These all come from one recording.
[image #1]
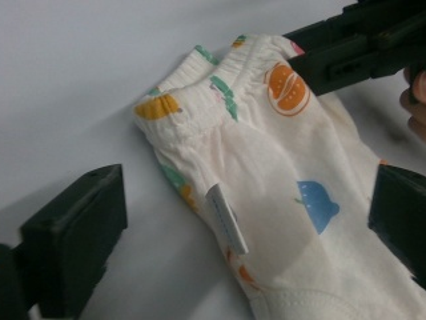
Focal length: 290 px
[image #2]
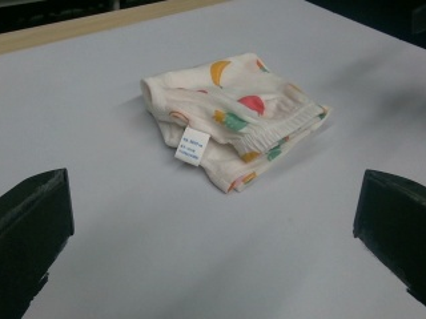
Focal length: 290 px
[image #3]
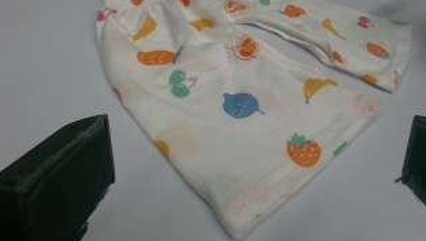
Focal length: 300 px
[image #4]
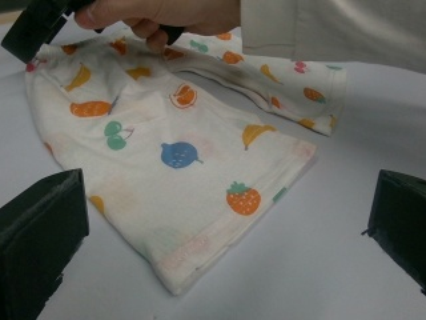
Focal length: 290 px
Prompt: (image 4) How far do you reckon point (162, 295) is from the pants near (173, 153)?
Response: Approx. 10.3 cm.

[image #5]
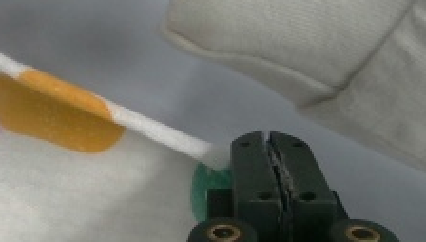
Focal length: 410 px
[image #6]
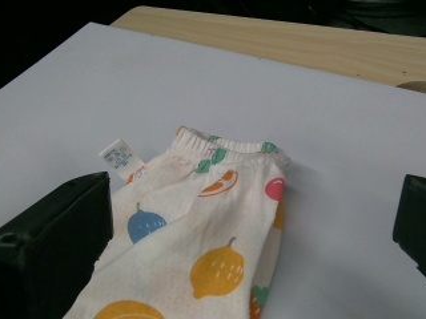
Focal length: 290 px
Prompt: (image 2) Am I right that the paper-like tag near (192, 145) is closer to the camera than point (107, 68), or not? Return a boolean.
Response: True

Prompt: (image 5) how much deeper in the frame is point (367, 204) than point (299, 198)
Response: Approx. 8.6 cm.

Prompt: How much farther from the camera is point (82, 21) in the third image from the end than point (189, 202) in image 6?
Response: 3.6 cm.

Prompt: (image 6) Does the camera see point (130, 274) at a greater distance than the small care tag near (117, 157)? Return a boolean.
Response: False

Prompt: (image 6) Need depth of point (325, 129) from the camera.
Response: Approx. 21.4 cm.

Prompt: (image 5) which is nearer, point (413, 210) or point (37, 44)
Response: Point (37, 44).

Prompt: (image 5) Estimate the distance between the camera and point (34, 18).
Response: Approx. 14.4 cm.

